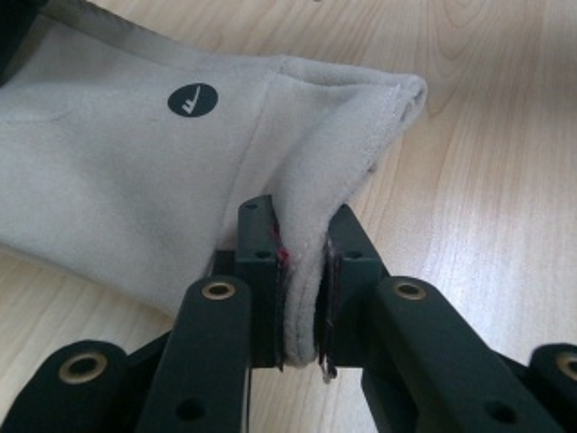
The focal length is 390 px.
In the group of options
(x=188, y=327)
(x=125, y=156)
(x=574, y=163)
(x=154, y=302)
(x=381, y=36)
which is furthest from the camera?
(x=381, y=36)

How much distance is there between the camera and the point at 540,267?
0.565 ft

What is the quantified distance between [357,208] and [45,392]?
14.9 centimetres

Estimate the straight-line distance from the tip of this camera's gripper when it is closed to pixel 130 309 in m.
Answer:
0.083

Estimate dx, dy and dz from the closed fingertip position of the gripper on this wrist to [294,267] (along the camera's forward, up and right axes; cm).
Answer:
(-2.6, -0.5, 0.1)

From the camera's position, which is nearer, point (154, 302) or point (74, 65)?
point (154, 302)

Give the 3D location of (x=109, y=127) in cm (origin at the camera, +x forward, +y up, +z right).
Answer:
(15.8, 3.8, -7.6)

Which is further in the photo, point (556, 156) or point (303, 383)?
point (556, 156)

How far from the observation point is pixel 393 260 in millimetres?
170

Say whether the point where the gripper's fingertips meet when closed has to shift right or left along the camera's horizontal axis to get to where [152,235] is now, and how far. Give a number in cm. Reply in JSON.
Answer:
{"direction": "left", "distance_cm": 5.2}

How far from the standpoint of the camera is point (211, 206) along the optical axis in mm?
145

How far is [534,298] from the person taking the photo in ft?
0.544

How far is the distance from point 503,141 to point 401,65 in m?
0.068

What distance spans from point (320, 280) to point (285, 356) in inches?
0.74

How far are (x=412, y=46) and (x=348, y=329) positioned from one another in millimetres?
204

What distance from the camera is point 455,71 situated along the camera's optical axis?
0.225 m

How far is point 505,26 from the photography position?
245 mm

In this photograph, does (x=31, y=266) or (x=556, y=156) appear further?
(x=556, y=156)

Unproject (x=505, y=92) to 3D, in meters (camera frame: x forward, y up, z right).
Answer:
(0.219, 0.066, 0.116)

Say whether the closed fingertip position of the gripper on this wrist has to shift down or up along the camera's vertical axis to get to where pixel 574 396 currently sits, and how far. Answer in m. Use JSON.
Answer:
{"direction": "down", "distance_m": 0.017}

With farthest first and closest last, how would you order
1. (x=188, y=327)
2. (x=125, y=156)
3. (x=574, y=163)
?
(x=574, y=163), (x=125, y=156), (x=188, y=327)

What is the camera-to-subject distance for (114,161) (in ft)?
0.505

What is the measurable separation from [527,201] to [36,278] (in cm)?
22.1

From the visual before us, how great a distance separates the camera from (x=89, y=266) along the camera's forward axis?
136 millimetres

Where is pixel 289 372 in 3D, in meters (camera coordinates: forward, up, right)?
(0.147, -0.059, 0.000)

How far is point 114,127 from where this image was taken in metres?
0.158

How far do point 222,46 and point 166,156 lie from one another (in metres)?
0.107
